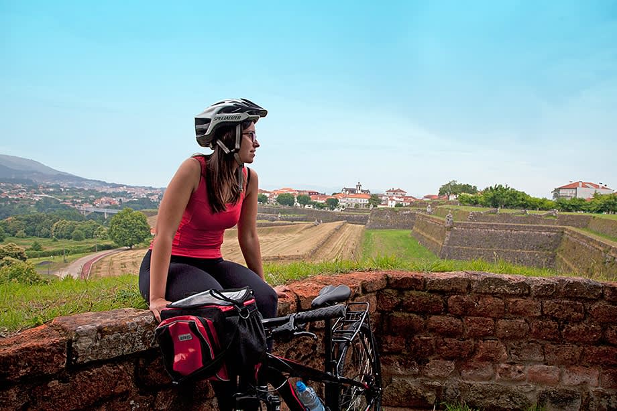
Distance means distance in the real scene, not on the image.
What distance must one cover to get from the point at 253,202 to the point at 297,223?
177ft

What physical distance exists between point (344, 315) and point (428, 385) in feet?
8.17

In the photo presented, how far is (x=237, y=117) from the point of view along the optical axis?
2.33 m

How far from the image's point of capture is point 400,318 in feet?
12.9

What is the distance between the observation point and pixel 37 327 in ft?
6.53

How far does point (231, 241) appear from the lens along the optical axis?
5.07m

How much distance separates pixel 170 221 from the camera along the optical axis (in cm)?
219

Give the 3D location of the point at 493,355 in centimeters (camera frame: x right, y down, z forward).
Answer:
(168, 137, 390)

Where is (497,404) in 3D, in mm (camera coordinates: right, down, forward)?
(1735, 1831, 3943)

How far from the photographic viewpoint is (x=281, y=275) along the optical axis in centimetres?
389

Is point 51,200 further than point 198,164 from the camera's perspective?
Yes

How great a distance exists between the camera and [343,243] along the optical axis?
35.5m

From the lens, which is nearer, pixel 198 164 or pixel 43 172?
pixel 198 164

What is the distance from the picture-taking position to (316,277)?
12.5 feet

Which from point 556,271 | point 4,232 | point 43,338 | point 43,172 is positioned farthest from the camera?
point 43,172

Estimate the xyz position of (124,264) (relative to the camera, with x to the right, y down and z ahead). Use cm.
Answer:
(-282, 91, 658)

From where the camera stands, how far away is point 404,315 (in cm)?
393

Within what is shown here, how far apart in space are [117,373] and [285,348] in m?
1.18

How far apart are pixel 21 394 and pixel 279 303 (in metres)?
1.50

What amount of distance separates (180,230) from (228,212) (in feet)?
0.99

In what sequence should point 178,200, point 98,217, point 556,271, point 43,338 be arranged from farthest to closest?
1. point 98,217
2. point 556,271
3. point 178,200
4. point 43,338

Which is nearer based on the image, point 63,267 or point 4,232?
point 63,267

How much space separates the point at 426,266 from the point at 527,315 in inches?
38.6
